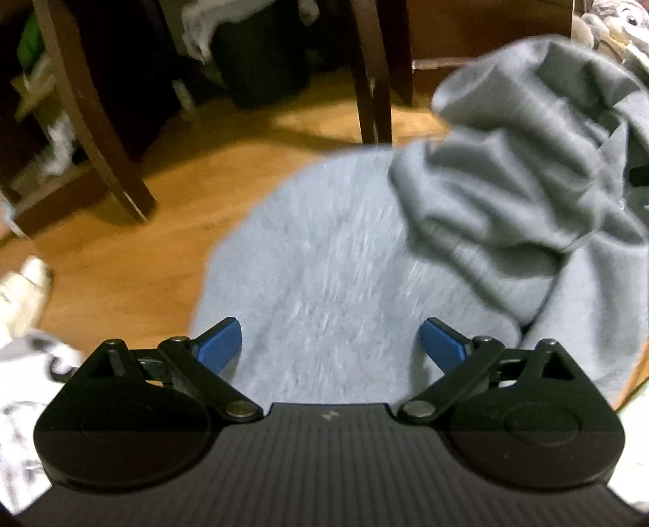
1. Measure the straight-line distance from point (x=476, y=313) to the black bin at (x=260, y=53). I need it in millimetres.
525 mm
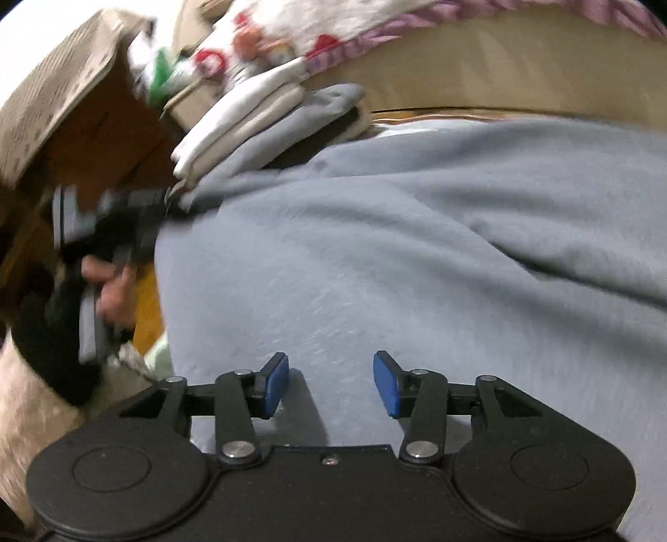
2. Measure the straight-line distance from point (x=89, y=157) to point (x=521, y=98). I need it in millimetres.
1036 mm
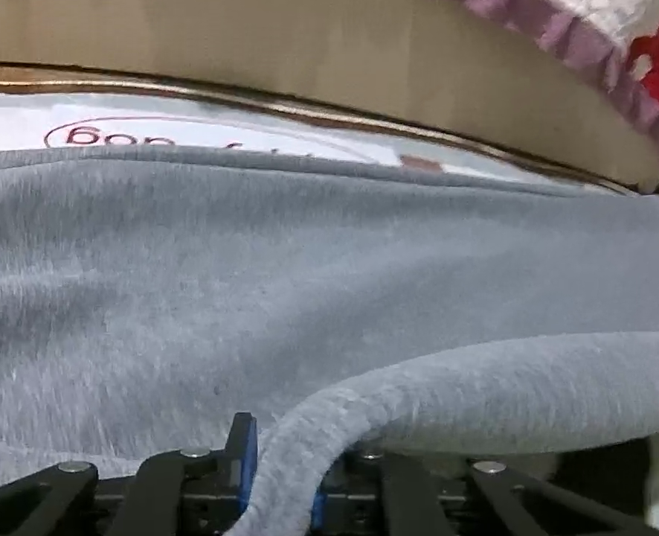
3. Measure the straight-line distance from point (x=97, y=332) to the grey fleece garment at (x=135, y=284). I need it in millimetres.
35 mm
